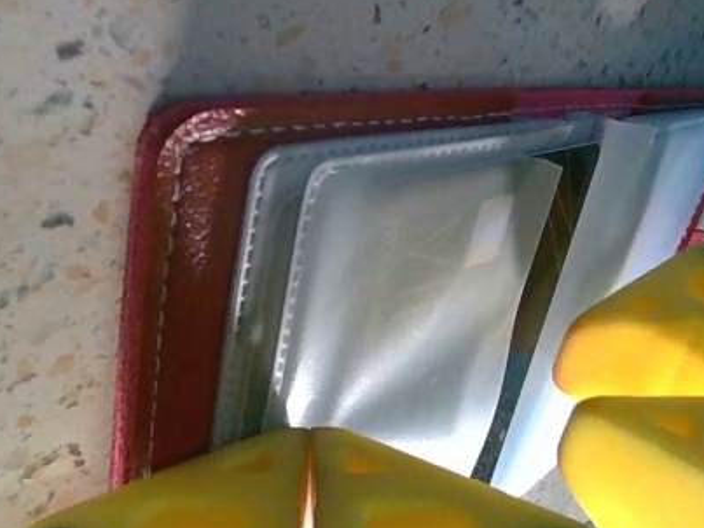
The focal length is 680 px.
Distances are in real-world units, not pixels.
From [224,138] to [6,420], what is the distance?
3.6cm

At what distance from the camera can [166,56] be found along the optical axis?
5.9 cm

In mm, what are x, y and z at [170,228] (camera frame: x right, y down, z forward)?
(-18, -4, 65)

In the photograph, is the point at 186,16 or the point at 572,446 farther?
the point at 572,446

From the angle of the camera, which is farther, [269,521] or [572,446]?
[572,446]

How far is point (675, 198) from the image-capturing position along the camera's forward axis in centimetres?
15.4

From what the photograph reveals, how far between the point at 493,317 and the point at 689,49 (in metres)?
0.073

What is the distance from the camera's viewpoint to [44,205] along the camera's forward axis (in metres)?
0.058

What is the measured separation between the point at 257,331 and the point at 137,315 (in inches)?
0.61

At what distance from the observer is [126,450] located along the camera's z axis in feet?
0.249

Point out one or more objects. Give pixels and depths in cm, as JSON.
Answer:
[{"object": "red card holder", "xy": [184, 292], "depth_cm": 7.0}]

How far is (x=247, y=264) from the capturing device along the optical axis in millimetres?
73

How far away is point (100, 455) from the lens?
3.14 inches

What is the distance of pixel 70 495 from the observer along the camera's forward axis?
0.080 meters

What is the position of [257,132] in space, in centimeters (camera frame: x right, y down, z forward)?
(-1.0, -1.3, 6.8)

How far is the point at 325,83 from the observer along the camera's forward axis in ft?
0.245

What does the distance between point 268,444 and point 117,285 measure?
28mm

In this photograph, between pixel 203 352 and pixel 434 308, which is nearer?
pixel 203 352
